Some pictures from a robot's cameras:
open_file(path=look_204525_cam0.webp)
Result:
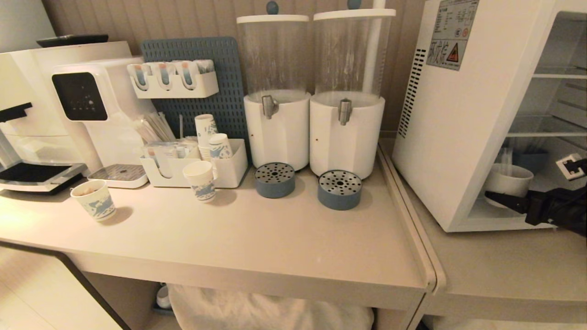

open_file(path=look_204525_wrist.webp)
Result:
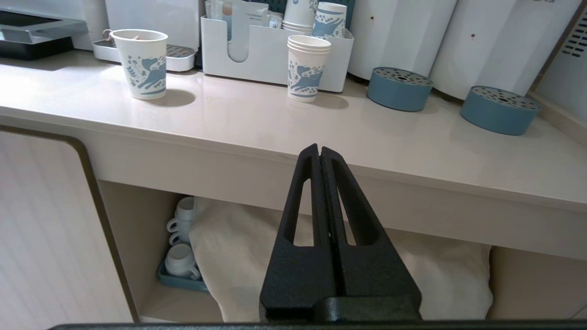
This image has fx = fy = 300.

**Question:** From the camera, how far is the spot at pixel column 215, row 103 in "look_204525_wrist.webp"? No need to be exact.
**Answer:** Approximately 49 cm

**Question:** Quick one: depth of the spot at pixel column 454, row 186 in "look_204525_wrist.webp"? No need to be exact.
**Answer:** Approximately 39 cm

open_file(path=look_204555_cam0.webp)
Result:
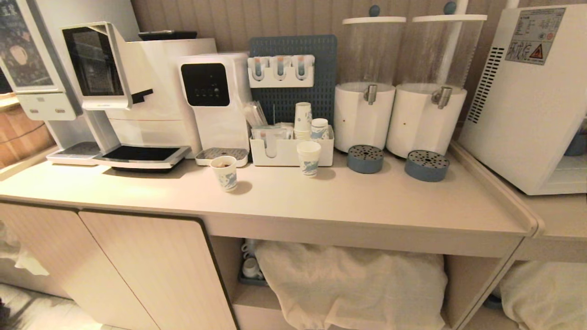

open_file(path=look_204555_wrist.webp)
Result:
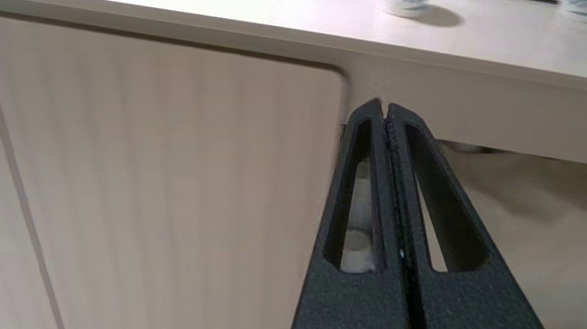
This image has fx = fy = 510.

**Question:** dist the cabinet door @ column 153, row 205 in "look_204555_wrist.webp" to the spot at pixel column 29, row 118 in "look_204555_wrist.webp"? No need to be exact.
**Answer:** Approximately 18 cm

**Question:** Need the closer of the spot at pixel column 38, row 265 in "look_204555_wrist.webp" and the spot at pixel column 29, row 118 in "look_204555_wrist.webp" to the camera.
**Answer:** The spot at pixel column 29, row 118 in "look_204555_wrist.webp"

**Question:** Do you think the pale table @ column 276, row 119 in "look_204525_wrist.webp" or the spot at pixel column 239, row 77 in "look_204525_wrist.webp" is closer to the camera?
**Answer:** The pale table @ column 276, row 119 in "look_204525_wrist.webp"

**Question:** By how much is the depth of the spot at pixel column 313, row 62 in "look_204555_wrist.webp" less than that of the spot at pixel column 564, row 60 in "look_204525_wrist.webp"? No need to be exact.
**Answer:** 12 cm

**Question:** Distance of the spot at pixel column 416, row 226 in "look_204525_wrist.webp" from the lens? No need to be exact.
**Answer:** Approximately 44 cm

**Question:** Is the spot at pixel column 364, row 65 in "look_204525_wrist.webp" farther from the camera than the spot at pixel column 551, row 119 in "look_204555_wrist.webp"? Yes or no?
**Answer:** Yes

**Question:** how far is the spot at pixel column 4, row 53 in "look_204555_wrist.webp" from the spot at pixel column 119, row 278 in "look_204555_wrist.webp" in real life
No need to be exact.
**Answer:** Approximately 36 cm

